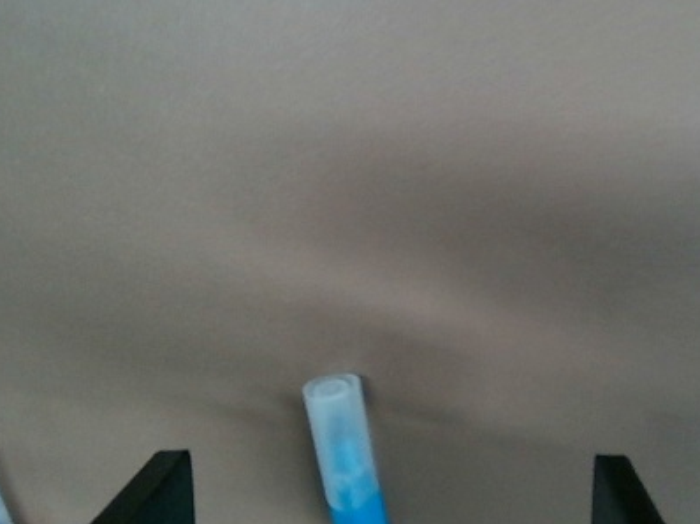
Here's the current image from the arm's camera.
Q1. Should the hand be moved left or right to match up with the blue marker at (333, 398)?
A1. Hmm, left.

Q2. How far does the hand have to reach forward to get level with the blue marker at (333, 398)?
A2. 0.024 m along the approach axis.

